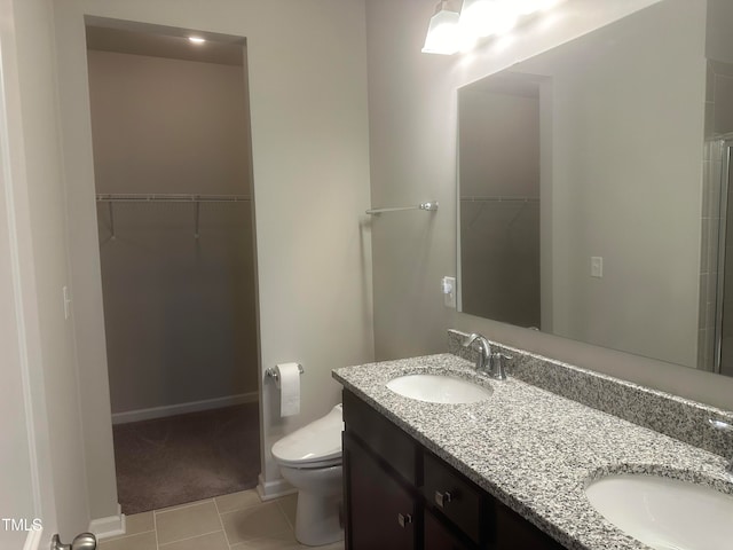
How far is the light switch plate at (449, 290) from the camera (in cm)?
206.3
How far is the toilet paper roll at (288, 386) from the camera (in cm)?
245.1
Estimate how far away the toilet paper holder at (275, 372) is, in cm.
250.2
